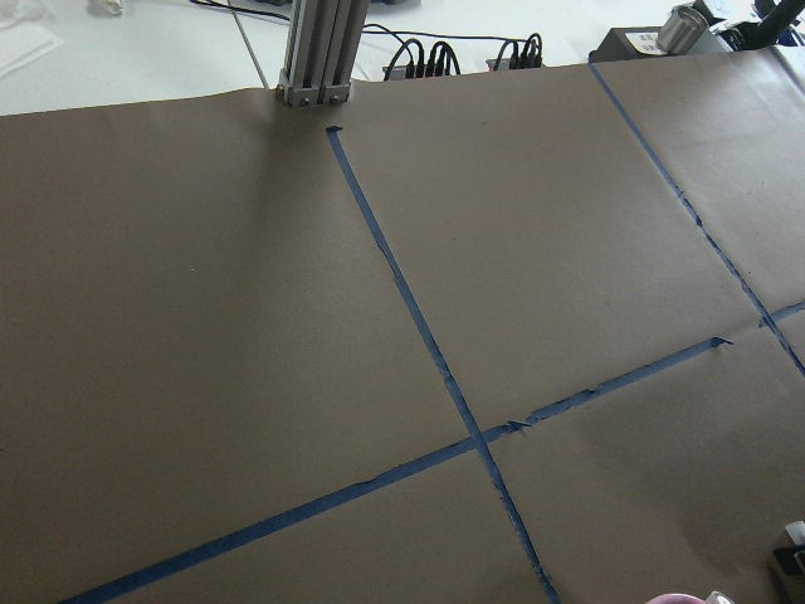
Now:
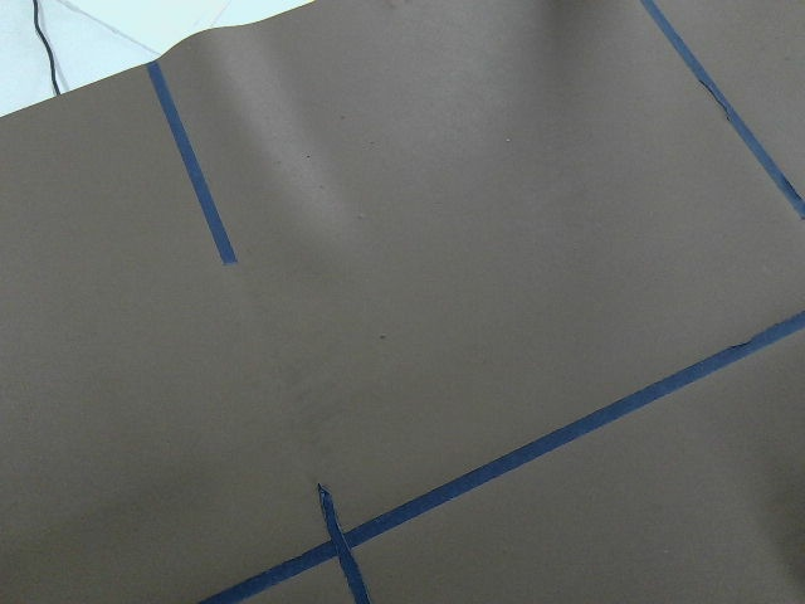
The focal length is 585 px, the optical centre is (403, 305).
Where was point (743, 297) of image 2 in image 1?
[377, 439]
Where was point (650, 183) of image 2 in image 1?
[316, 326]
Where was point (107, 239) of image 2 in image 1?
out of view
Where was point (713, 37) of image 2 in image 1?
[397, 211]
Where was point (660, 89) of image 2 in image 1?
[343, 247]
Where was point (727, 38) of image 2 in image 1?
[408, 214]
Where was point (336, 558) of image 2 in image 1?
out of view
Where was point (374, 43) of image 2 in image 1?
[80, 159]
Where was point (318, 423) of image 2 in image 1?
out of view
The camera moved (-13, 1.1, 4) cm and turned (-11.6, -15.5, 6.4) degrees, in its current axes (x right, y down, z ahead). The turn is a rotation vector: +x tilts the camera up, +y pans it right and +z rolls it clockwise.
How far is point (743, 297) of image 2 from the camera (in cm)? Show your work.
Same point in image 1: (377, 439)
Lens distortion: small
With the camera's turn undone = (377, 439) rotated by (11.6, 15.5, -6.4) degrees = (545, 313)
Parallax in x = 545 - 743 = -198 px
Pixels from centre = 545 - 403 = 142 px
Depth = (focal length × move right - pixels from centre × move ahead) / parallax = (585 × (-13) - 142 × 4) / (-198) = (-7605 - 568) / (-198) = -8173 / (-198) = 41.3 cm
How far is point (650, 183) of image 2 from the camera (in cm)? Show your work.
Same point in image 1: (316, 326)
Lens distortion: small
With the camera's turn undone = (316, 326) rotated by (11.6, 15.5, -6.4) degrees = (472, 207)
Parallax in x = 472 - 650 = -178 px
Pixels from centre = 472 - 403 = 69 px
Depth = (focal length × move right - pixels from centre × move ahead) / parallax = (585 × (-13) - 69 × 4) / (-178) = (-7605 - 276) / (-178) = -7881 / (-178) = 44.3 cm
